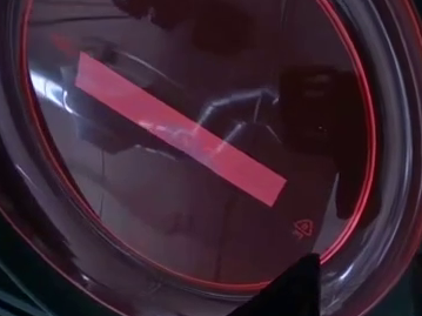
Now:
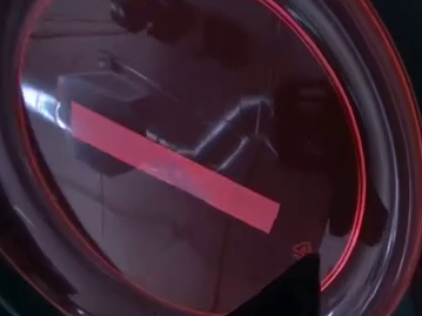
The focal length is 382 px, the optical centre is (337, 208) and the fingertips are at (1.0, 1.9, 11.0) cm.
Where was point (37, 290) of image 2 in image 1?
[37, 252]
